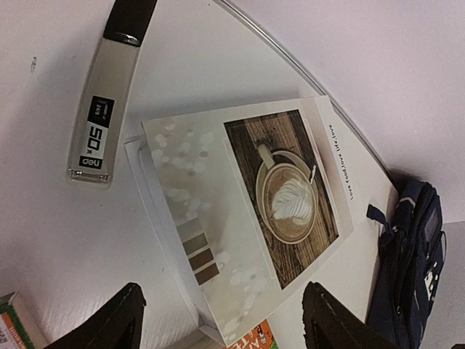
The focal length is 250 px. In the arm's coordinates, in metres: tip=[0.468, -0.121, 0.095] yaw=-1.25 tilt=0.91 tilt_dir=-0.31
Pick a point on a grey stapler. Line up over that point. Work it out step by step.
Grey stapler: pixel (105, 109)
Where the gripper would land: (151, 267)
Gap right in the picture ≈ -0.049 m
Gap up in the picture ≈ 0.091 m
Picture right, in the arm's axes = (cos(yaw), sin(yaw)) = (cos(-1.25), sin(-1.25)) = (0.315, -0.949)
Picture up, in the arm's axes = (-sin(yaw), cos(yaw)) = (0.949, 0.315)
Move = gap right × picture right + gap up × picture up = -0.049 × (0.315, -0.949) + 0.091 × (0.949, 0.315) = (0.071, 0.075) m
Goal = tip + move = (0.468, -0.121) + (0.071, 0.075) = (0.539, -0.046) m
Length of the move = √(0.071² + 0.075²) = 0.103 m
Lined up to begin with (within 0.02 m)? 0.103 ≥ 0.02, so no
